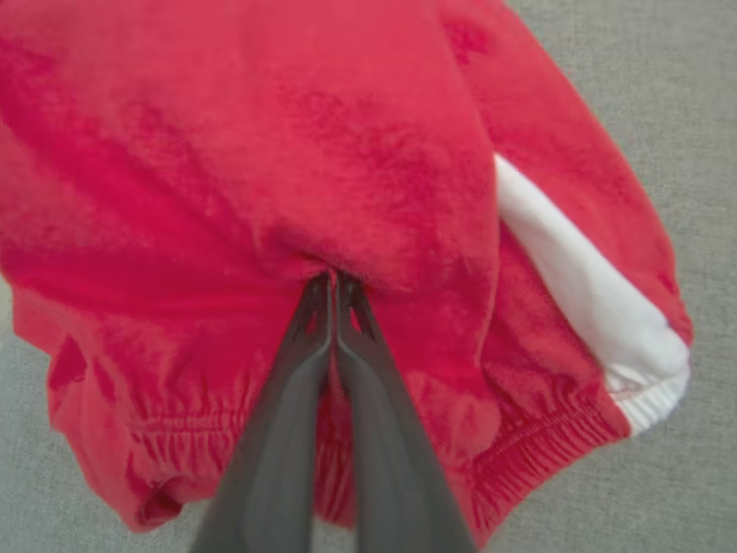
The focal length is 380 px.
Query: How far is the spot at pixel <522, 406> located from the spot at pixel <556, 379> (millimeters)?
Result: 13 millimetres
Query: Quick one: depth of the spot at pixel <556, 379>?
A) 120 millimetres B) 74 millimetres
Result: A
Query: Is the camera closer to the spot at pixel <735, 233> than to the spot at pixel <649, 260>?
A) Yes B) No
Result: B
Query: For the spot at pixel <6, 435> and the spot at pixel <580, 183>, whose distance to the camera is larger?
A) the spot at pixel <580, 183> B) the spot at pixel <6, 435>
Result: B
